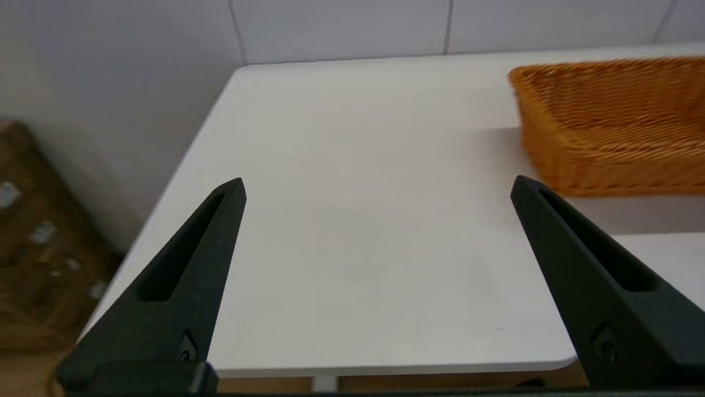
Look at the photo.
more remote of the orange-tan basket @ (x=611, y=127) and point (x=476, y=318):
The orange-tan basket @ (x=611, y=127).
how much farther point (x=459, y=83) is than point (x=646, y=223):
23.9 cm.
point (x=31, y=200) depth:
84.2 cm.
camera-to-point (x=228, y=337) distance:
29.9 cm.
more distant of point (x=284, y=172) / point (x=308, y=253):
Point (x=284, y=172).
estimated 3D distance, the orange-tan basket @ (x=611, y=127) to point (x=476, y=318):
39.0 cm.
